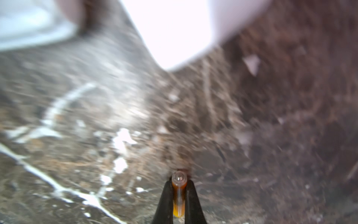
how far away is the spot at column 222, row 119 from the tabletop located at column 97, row 116
Report lengths in metres. -> Approximately 0.073 m
the depth at the spot at column 222, row 119? Report lengths in metres. -> Approximately 0.073 m
I'd like the distance from the camera to the tabletop located at column 97, row 116. Report lengths in metres. -> Approximately 0.072 m
What distance is the spot at column 83, row 95 from the camera at? Report lengths in metres. -> Approximately 0.067 m
Find the depth of the spot at column 238, row 141. Report lengths in metres. -> Approximately 0.081 m
